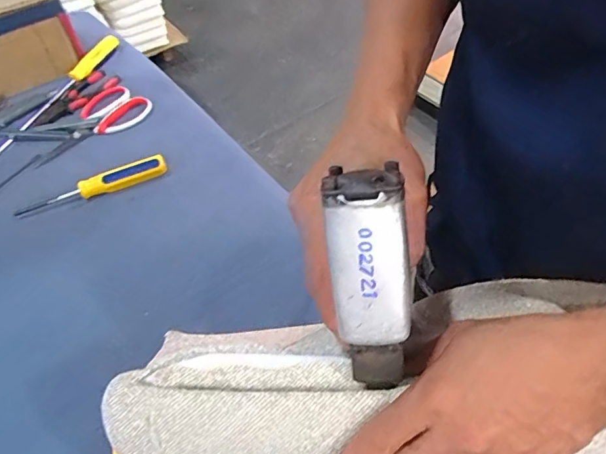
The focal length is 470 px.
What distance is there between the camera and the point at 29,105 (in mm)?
773

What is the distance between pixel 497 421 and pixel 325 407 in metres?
0.094

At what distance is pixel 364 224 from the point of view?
0.228 meters

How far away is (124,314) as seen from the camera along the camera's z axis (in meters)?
0.543

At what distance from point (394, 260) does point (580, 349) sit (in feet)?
0.334

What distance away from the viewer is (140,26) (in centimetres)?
195.5

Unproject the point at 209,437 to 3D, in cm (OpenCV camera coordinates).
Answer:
(-5.6, 12.8, 29.0)

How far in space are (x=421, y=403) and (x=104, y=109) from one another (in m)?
0.688

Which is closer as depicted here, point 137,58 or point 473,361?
point 473,361

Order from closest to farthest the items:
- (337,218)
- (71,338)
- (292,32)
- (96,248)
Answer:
1. (337,218)
2. (71,338)
3. (96,248)
4. (292,32)

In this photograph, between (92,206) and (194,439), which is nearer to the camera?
(194,439)

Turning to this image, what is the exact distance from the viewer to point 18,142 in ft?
2.372

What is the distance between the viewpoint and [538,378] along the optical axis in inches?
9.07

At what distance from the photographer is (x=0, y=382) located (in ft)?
1.625

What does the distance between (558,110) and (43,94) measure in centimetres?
81.1

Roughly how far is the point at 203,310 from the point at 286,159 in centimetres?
124.4

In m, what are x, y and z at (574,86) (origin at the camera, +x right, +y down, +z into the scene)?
(0.132, -0.068, 0.217)

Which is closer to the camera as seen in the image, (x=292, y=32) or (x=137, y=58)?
(x=137, y=58)

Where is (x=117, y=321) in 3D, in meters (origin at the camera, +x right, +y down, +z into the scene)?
(-0.207, 0.105, 0.538)

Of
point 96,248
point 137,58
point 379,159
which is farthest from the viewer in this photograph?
point 137,58

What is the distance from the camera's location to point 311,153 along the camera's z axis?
5.742 feet

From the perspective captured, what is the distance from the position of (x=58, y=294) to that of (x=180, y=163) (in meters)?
0.232

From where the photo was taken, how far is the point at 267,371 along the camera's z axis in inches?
11.23
